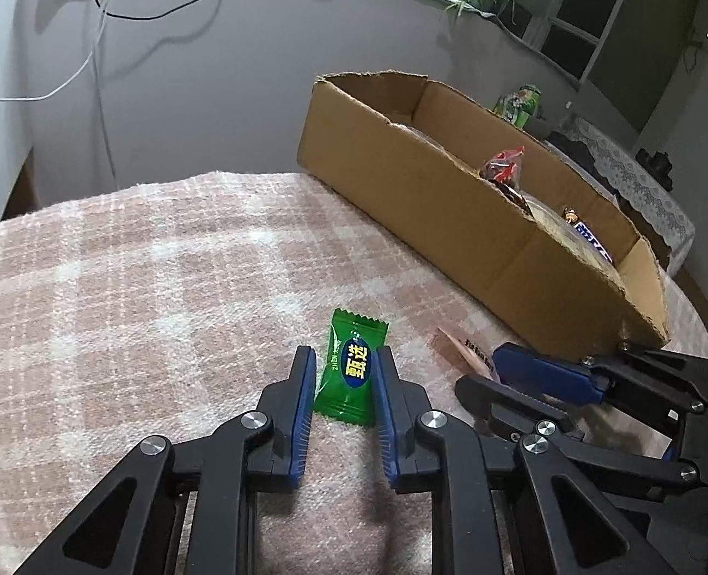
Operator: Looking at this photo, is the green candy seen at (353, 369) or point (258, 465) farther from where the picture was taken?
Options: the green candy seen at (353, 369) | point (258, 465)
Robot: the green candy seen at (353, 369)
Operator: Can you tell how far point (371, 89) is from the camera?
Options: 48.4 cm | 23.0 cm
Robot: 23.0 cm
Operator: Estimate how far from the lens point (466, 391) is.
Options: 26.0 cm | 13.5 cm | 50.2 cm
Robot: 13.5 cm
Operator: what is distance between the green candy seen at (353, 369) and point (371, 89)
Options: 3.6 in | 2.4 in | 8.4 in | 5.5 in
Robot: 8.4 in
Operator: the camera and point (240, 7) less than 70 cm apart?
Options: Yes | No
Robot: Yes
